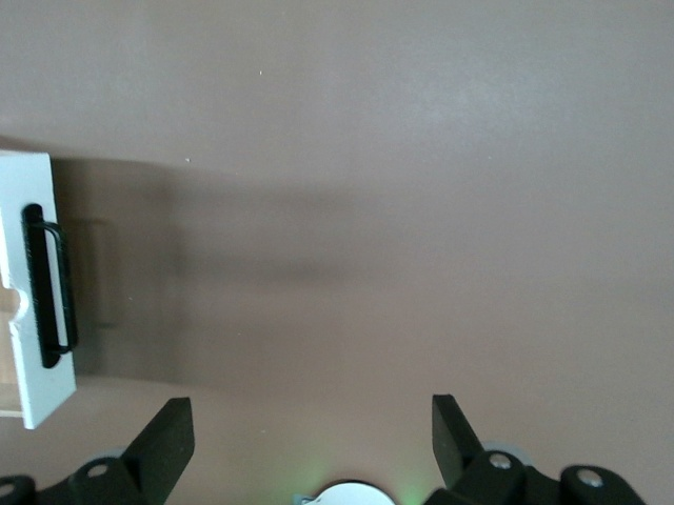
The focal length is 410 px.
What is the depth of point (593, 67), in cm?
47.5
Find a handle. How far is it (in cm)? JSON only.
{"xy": [36, 225], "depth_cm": 45.4}
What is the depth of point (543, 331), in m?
0.57
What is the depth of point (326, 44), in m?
0.50
